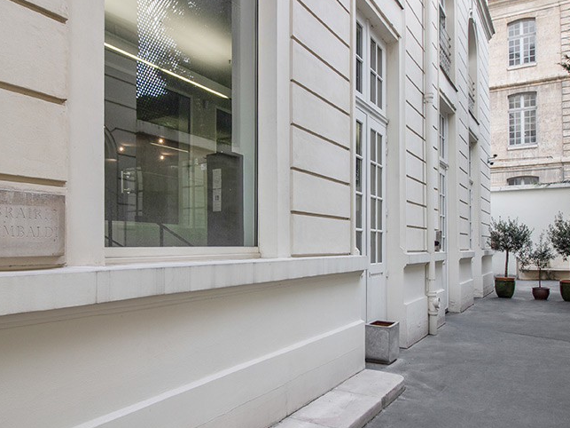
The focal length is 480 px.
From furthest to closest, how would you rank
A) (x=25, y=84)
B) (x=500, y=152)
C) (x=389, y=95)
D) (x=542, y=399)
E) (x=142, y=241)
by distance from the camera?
(x=500, y=152) > (x=389, y=95) > (x=542, y=399) > (x=142, y=241) > (x=25, y=84)

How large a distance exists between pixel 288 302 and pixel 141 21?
2171mm

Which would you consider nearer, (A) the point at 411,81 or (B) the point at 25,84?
(B) the point at 25,84

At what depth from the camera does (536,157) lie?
82.4 ft

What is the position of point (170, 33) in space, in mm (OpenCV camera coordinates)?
(-730, -1150, 3122)

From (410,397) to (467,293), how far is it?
6632mm

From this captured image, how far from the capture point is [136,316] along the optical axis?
242 centimetres

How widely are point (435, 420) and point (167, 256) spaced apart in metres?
2.62

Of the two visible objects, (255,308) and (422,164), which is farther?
(422,164)

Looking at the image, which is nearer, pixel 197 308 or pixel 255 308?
pixel 197 308

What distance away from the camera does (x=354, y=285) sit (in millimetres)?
4832

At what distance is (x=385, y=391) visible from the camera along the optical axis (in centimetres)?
424

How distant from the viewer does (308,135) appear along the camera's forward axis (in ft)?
13.3

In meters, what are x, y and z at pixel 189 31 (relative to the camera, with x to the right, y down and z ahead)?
(-0.64, -1.22, 3.29)

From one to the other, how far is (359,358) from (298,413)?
1353 millimetres

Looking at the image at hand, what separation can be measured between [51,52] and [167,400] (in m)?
1.78

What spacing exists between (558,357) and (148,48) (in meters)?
6.06

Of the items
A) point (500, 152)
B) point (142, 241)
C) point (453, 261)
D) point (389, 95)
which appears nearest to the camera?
point (142, 241)

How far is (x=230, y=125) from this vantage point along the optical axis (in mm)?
3569

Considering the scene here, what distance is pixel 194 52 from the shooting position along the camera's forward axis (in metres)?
3.31

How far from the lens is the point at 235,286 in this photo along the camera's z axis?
119 inches

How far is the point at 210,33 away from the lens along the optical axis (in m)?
3.46

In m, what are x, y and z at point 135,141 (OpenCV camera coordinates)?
(-0.85, -0.41, 2.74)
